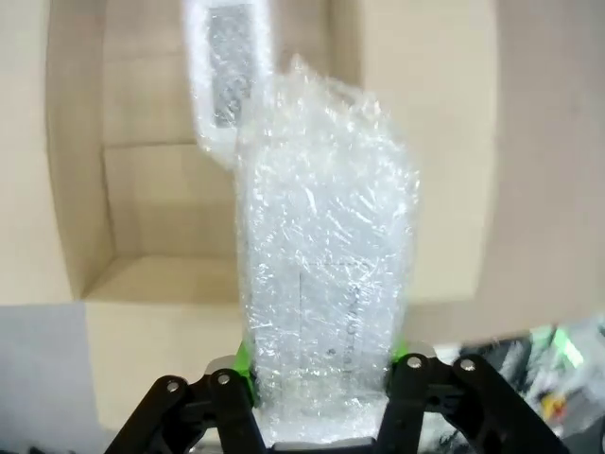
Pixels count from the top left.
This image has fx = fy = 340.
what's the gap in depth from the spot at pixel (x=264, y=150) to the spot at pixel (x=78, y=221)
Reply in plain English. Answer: Compared with the spot at pixel (x=264, y=150), the spot at pixel (x=78, y=221) is farther from the lens by 192 millimetres.
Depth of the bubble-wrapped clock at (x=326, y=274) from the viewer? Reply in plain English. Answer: The z-distance from the camera to the bubble-wrapped clock at (x=326, y=274) is 95 millimetres.
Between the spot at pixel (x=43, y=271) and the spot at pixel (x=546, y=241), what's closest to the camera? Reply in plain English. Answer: From the camera's viewpoint, the closer of the spot at pixel (x=43, y=271) and the spot at pixel (x=546, y=241) is the spot at pixel (x=43, y=271).
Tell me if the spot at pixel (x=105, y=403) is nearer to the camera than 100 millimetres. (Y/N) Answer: N
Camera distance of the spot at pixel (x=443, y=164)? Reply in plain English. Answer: The camera's distance to the spot at pixel (x=443, y=164) comes out to 253 millimetres.
